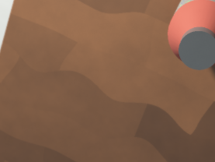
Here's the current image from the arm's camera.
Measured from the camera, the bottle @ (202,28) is 11.7 in away.
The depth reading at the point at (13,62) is 19.9 in.
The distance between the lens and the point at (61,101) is 20.0 in.
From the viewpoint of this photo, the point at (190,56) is 11.8 in away.
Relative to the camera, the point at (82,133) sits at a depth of 20.3 in.
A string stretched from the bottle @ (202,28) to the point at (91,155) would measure 10.9 in.
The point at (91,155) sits 20.6 in from the camera.
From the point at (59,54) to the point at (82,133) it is 4.0 in.
